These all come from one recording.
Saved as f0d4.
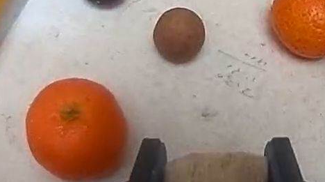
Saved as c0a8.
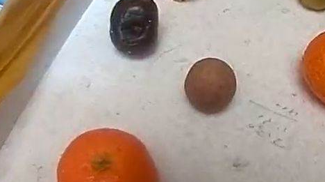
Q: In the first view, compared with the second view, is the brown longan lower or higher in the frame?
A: higher
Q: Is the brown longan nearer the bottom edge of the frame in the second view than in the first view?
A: yes
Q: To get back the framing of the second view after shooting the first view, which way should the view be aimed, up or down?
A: up
